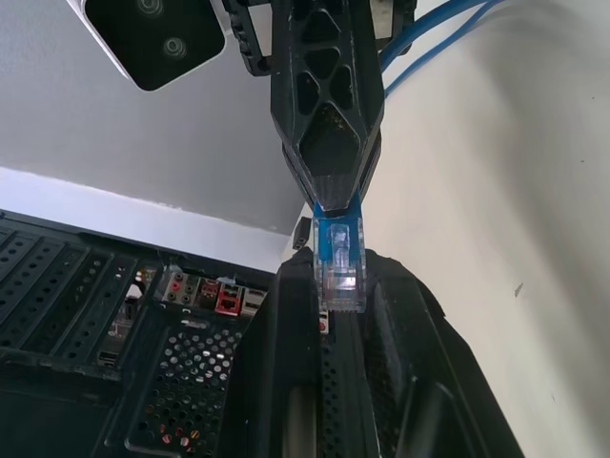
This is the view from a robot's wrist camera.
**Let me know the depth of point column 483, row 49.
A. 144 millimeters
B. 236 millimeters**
B

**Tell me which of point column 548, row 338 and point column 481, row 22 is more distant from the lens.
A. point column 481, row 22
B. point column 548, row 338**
A

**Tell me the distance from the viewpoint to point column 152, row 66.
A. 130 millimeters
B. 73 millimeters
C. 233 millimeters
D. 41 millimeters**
A

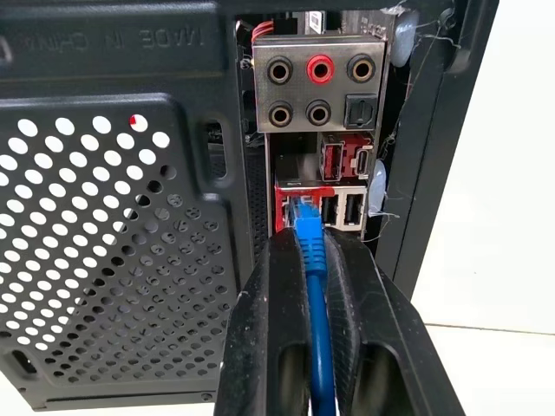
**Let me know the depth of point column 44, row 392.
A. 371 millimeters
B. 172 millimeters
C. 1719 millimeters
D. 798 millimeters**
B

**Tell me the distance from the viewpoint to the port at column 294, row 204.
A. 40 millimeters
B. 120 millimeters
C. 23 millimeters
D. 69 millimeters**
B

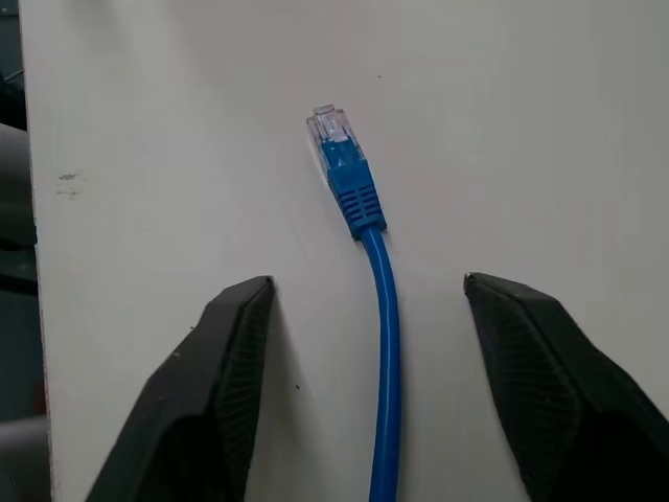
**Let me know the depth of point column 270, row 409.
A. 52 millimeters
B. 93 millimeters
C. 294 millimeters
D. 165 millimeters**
B

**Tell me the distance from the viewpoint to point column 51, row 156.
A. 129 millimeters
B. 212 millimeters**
A

